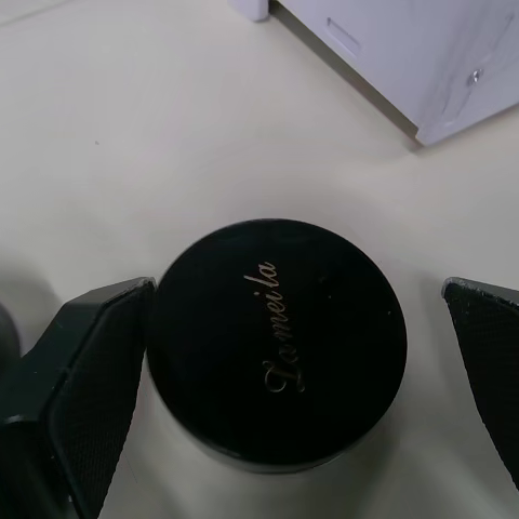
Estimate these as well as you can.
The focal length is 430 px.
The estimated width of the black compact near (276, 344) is 0.05 m.
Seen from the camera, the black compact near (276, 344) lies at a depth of 0.09 m.
